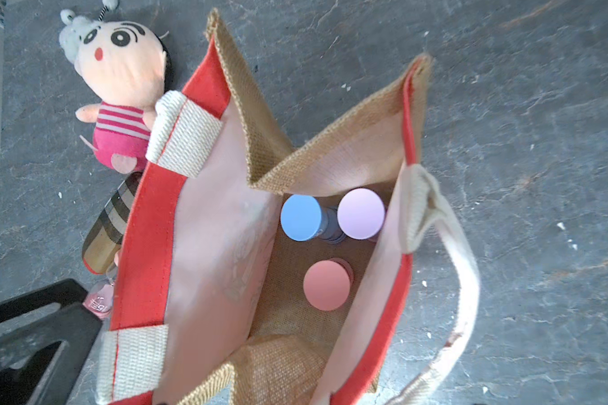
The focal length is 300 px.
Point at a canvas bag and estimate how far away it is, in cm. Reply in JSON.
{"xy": [268, 343], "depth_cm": 22.1}
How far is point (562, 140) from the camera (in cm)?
32.8
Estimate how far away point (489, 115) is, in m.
0.346
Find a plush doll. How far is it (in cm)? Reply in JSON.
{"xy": [115, 53], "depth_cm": 36.6}
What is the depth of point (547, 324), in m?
0.328
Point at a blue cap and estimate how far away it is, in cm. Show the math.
Location: (301, 210)
Edge pixels: (281, 215), (322, 220)
Span in pixels = sqrt((322 - 281)^2 + (220 - 215)^2) = 41 px
Real span ≈ 3.9 cm
Distance = focal length * real span / span in pixels = 300 * 3.9 / 41 = 28.5 cm
